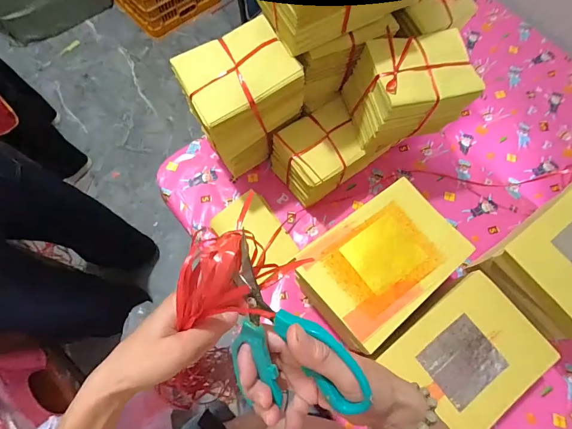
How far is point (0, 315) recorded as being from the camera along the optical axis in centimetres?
93.4

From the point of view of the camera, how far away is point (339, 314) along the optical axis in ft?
1.628

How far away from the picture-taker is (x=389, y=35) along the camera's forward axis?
535mm

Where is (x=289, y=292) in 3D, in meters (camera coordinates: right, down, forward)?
(0.007, 0.145, 0.652)

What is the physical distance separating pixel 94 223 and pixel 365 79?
3.425 ft

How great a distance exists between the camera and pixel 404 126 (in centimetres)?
59.0

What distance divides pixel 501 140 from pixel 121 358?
0.852 meters

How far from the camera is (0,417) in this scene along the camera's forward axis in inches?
27.10

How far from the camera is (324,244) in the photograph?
539mm

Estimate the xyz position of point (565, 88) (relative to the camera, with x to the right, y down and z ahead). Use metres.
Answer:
(0.676, -0.304, 0.846)

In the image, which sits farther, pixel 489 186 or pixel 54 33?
pixel 54 33

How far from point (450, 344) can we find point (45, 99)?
182.1 cm

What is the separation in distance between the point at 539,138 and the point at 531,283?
0.459 metres

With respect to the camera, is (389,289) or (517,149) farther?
(517,149)

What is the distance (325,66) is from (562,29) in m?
1.511

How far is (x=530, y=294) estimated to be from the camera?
52.5 centimetres

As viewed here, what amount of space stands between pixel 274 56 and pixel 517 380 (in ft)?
1.923

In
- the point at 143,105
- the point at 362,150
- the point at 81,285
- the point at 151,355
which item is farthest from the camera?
the point at 143,105

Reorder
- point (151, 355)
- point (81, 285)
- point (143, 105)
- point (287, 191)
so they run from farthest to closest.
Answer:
point (143, 105) → point (81, 285) → point (287, 191) → point (151, 355)

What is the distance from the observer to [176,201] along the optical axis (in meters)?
0.708

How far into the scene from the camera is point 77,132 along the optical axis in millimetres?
1556

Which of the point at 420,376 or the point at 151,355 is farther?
the point at 420,376

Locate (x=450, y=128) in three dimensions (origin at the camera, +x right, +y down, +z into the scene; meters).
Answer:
(0.373, -0.195, 0.794)
